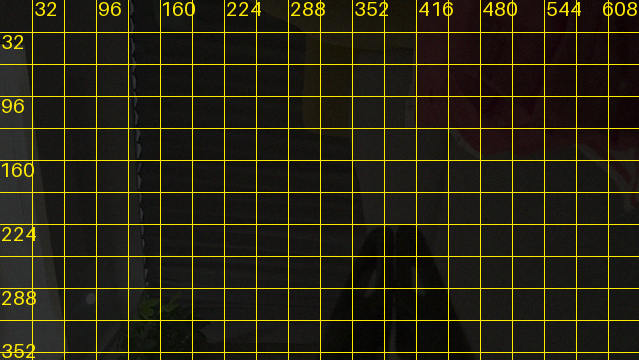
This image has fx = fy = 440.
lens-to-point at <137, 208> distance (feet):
14
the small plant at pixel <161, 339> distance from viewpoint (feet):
12
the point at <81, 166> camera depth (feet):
12
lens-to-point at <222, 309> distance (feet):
15
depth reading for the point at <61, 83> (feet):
11
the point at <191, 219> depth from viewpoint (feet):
14
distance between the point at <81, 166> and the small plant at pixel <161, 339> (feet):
5
